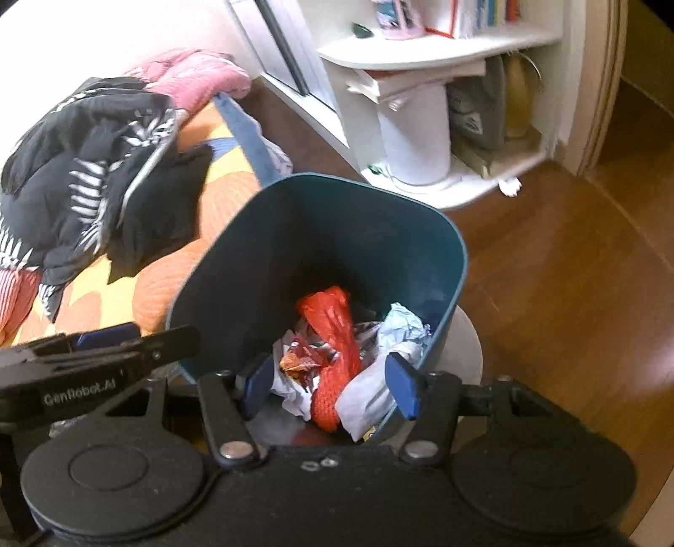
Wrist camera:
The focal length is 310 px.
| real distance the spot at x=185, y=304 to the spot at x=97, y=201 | 414 mm. |
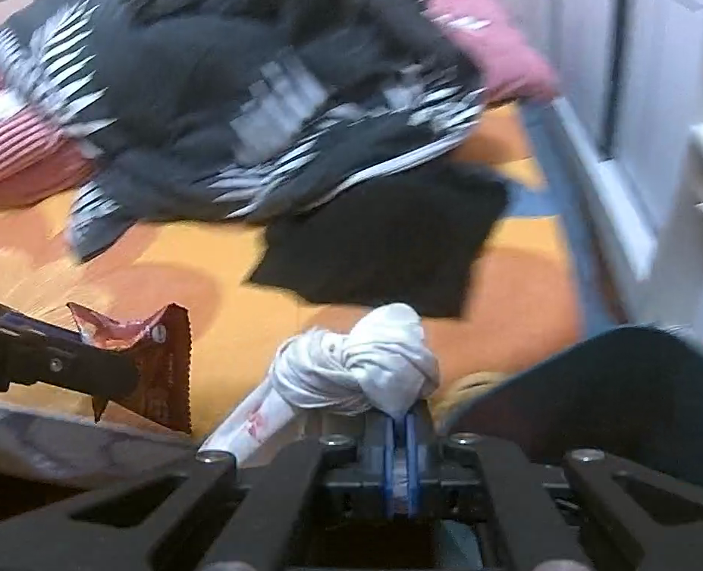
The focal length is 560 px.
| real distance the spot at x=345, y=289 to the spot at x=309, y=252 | 71 mm. |
